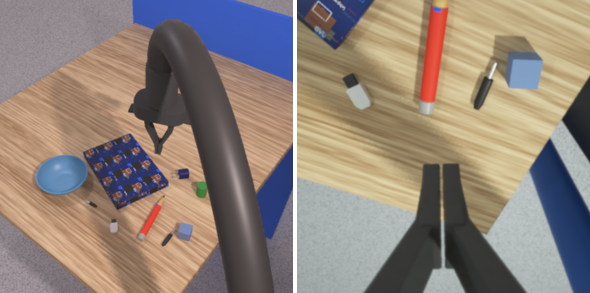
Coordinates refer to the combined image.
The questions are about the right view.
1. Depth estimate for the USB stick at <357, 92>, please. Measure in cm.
Around 34.8 centimetres.
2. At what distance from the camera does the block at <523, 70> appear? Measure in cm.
Around 31.3 centimetres.
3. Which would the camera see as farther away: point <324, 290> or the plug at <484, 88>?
Point <324, 290>.
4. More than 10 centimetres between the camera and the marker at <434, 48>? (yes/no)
Yes.
